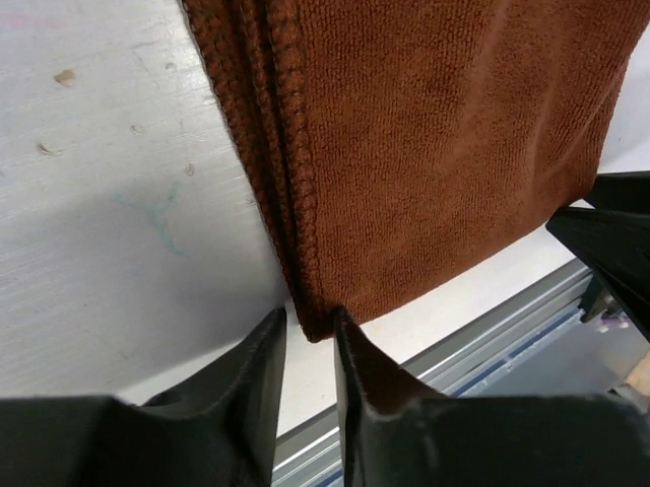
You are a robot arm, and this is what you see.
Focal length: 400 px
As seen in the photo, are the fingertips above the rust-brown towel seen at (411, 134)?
no

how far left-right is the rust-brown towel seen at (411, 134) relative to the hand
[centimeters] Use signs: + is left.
-3.2

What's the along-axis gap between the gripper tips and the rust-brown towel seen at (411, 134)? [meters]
0.023

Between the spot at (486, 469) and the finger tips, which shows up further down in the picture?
the spot at (486, 469)

